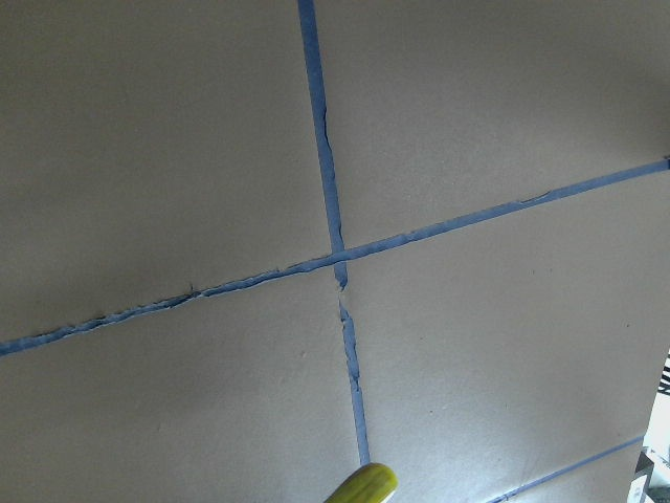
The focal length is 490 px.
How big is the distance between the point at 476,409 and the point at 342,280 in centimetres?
23.7

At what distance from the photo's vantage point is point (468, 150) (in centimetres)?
37.5

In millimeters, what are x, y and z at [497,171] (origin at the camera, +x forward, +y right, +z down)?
(393, 131, -67)

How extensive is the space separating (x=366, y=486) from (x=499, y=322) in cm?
27.5

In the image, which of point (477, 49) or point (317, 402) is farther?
point (317, 402)

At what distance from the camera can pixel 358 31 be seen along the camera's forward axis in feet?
1.019

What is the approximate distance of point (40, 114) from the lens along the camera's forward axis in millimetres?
270

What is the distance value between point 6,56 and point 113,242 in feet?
0.383

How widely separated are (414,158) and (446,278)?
4.55 inches

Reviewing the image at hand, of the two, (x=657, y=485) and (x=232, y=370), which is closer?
(x=232, y=370)

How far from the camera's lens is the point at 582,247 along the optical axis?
1.522ft

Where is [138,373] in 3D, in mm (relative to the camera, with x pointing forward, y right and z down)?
(358, -145, 88)

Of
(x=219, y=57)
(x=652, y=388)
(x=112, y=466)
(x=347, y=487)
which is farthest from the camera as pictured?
(x=652, y=388)

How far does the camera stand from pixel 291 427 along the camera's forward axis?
0.432 m

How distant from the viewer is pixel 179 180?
310mm

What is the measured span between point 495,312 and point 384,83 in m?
0.245

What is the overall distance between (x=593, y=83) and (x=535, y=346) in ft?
0.845

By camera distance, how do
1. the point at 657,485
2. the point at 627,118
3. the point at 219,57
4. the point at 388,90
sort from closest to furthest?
the point at 219,57, the point at 388,90, the point at 627,118, the point at 657,485

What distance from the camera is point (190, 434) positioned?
0.397 meters

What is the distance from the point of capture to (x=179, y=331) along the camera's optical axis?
355mm

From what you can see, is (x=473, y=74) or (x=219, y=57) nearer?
(x=219, y=57)

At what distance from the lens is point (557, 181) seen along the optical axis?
1.375ft

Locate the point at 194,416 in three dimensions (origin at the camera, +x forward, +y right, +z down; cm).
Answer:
(39.1, -11.4, 13.0)
